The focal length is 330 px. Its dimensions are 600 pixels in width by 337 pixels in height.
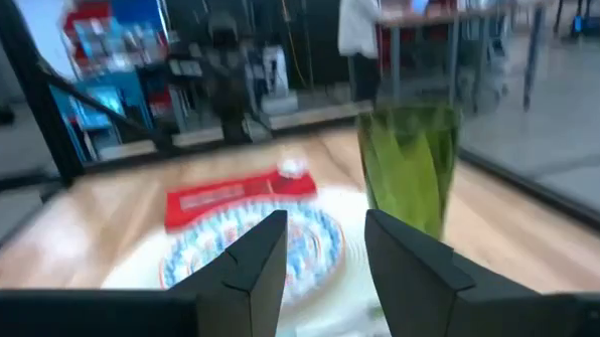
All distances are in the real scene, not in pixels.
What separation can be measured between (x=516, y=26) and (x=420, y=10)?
4.897 ft

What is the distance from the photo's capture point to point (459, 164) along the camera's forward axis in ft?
1.714

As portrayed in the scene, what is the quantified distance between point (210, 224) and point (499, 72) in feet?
13.534

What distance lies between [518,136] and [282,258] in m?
3.416

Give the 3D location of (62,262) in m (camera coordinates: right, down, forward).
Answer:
(-0.308, 0.121, 0.411)

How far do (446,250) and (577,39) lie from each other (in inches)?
243.35

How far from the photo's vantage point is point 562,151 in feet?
8.273

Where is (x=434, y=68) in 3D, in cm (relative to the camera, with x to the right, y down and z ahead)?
(147.9, -109.8, 357.7)

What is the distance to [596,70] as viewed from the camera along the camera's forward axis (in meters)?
4.359

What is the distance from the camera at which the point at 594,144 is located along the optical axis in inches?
100.53

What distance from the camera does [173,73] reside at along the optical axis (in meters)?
0.525

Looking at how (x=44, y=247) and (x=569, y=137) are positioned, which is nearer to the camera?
(x=44, y=247)

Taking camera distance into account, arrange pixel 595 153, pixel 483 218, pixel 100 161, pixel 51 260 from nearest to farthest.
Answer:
pixel 483 218 → pixel 51 260 → pixel 100 161 → pixel 595 153

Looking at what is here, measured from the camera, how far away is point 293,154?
0.659 metres

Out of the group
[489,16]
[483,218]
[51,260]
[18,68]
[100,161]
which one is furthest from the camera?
[489,16]

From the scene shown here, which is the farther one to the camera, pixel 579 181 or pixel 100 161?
pixel 579 181

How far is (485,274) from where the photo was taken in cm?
6.3

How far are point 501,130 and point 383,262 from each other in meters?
3.521

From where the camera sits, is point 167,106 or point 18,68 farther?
point 167,106

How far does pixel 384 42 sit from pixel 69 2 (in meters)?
3.787

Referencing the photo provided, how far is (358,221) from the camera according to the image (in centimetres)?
40.6

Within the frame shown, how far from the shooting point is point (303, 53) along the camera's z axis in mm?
4145

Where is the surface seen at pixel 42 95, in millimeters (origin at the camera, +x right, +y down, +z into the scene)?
(-506, -144, 621)
